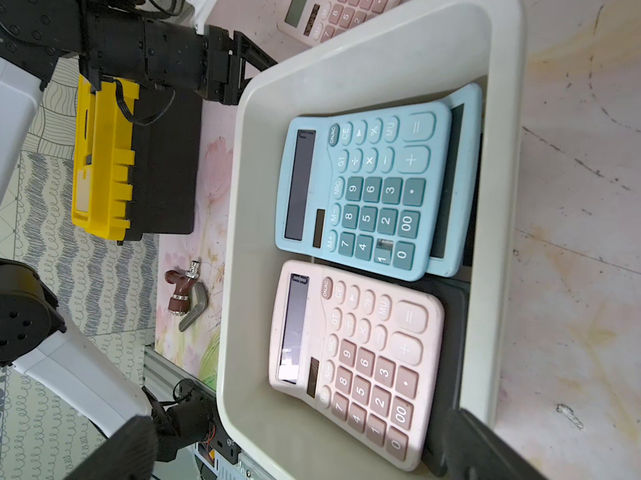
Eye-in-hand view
distance left right from fingers to the flat black slab at 452,365? Answer in inches.
Answer: 4.0 inches to the right.
distance left right from fingers to the box at 249,303? Answer in inches.
Answer: 1.8 inches to the left.
How deep is the flat black slab at 452,365 relative to the fingertips, in the gripper's pointing direction? Answer in inches.
Answer: 3.6 inches.
